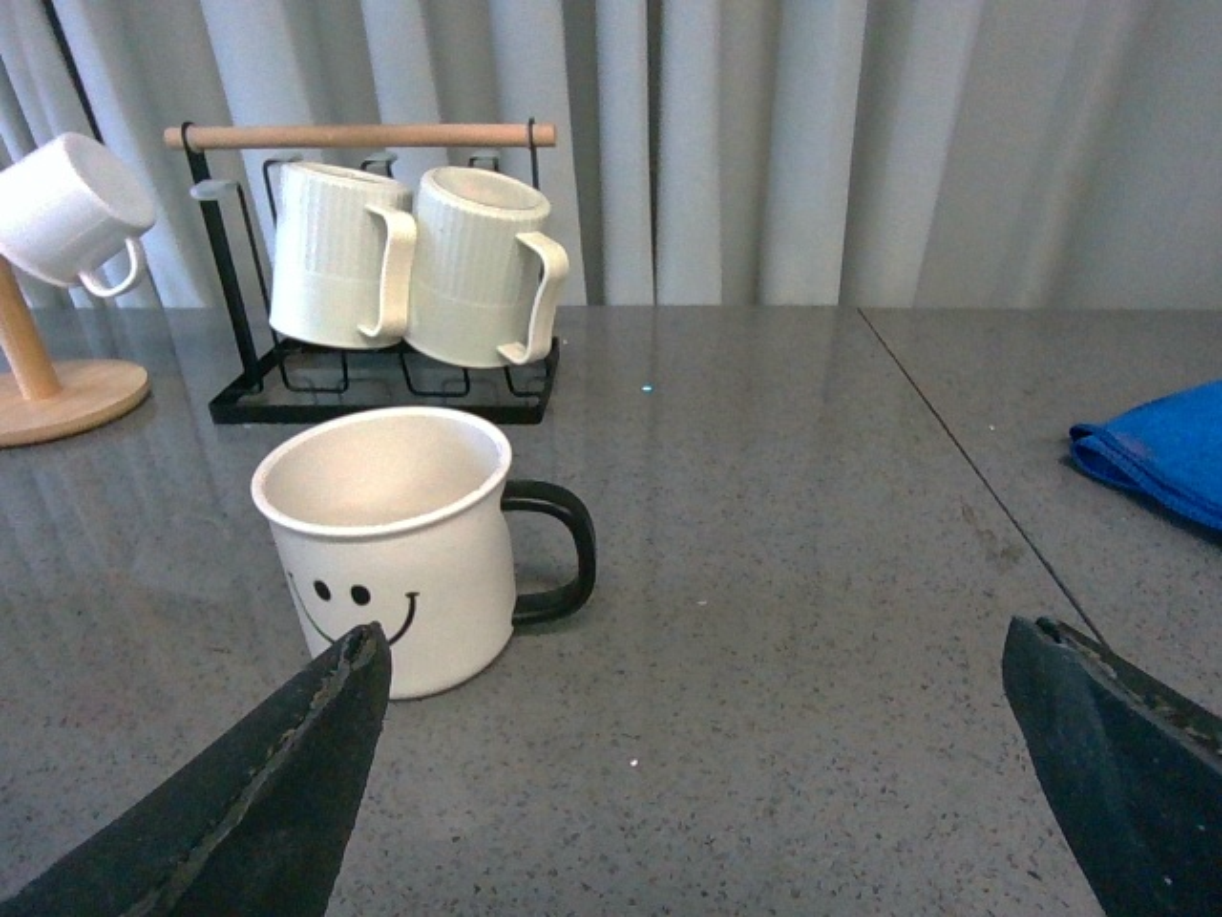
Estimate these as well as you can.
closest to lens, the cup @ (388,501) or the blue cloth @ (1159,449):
the cup
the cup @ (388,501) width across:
4.3 in
